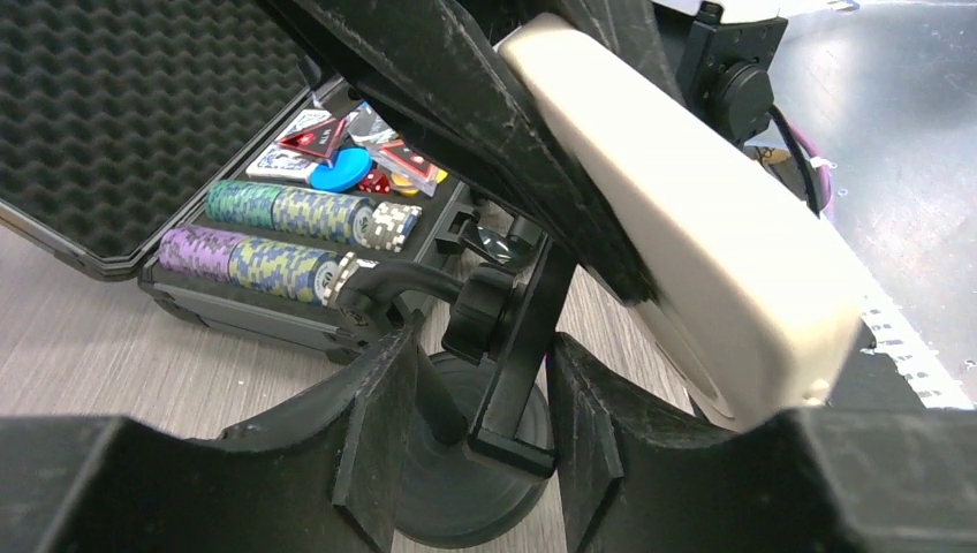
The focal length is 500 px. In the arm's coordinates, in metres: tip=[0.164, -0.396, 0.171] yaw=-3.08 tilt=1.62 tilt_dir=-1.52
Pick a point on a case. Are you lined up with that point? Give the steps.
Case: pixel (153, 89)
Spot straight below the gripper: (477, 338)
Error right in the picture ≈ -0.298 m
Error up in the picture ≈ 0.327 m
Picture right, in the arm's axes = (cos(yaw), sin(yaw)) = (cos(-3.08), sin(-3.08)) = (-0.998, -0.062)
Picture up, in the arm's axes = (-sin(yaw), cos(yaw)) = (0.062, -0.998)
Move = error right × picture right + error up × picture up = -0.298 × (-0.998, -0.062) + 0.327 × (0.062, -0.998) = (0.318, -0.308) m
Target = tip + move = (0.164, -0.396) + (0.318, -0.308) = (0.482, -0.704) m
Length of the move = √(0.318² + (-0.308)²) = 0.443 m
Lined up (within 0.02 m)? 0.443 ≥ 0.02, so no
